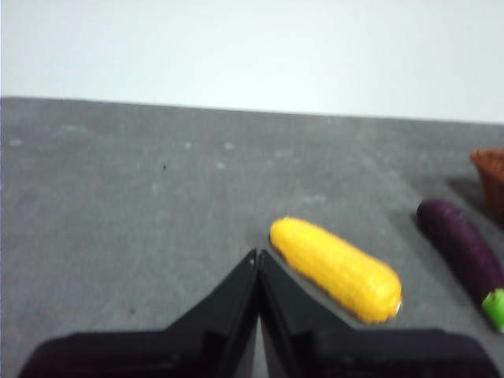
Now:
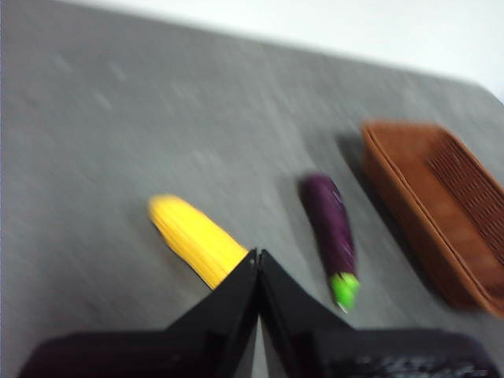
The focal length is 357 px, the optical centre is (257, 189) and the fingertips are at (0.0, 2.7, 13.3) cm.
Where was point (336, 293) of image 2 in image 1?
[494, 318]
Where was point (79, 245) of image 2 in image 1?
[208, 260]
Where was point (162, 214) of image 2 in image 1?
[282, 232]
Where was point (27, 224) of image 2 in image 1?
[164, 245]
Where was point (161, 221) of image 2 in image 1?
[283, 239]
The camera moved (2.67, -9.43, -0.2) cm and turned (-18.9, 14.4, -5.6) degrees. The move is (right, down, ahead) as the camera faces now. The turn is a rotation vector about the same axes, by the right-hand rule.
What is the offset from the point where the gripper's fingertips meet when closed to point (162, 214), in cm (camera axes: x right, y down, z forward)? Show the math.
Match in image 1: (282, 232)
Lens distortion: small
Without the rotation = (282, 232) rotated by (18.9, -14.4, 5.6) degrees = (192, 110)
Shift in y = 110 - 214 = -104 px
Pixels from centre = 110 - 189 = -79 px
Depth = (focal length * move down - pixels from centre * move ahead) / shift = (357 * (-9.43) - (-79) * (-0.2)) / (-104) = (-3366.51 - 15.8) / (-104) = -3382.31 / (-104) = 32.5 cm
Right of the camera = (x - centre x) * depth / focal length = (162 - 257) * 32.5 / 357 = -8.6 cm
Down from the camera = (y - centre y) * depth / focal length = (214 - 189) * 32.5 / 357 = 2.3 cm
From the fingertips = (right, down, depth) - fingertips = (-8.6, 2.3, 32.5) - (0.0, 2.7, 13.3) = (-8.6, -0.4, 19.2) cm
Would the fingertips close on that exact spot? no
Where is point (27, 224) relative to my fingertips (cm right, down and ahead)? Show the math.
Match in image 1: (164, 245)
Lens distortion: small
Without the rotation = (164, 245) rotated by (18.9, -14.4, 5.6) degrees = (58, 110)
Shift in y = 110 - 224 = -114 px
Pixels from centre = 110 - 189 = -79 px
Depth = (focal length * move down - pixels from centre * move ahead) / shift = (357 * (-9.43) - (-79) * (-0.2)) / (-114) = (-3366.51 - 15.8) / (-114) = -3382.31 / (-114) = 29.7 cm
Right of the camera = (x - centre x) * depth / focal length = (27 - 257) * 29.7 / 357 = -19.1 cm
Down from the camera = (y - centre y) * depth / focal length = (224 - 189) * 29.7 / 357 = 2.9 cm
From the fingertips = (right, down, depth) - fingertips = (-19.1, 2.9, 29.7) - (0.0, 2.7, 13.3) = (-19.1, 0.2, 16.4) cm
Would the fingertips close on that exact spot? no
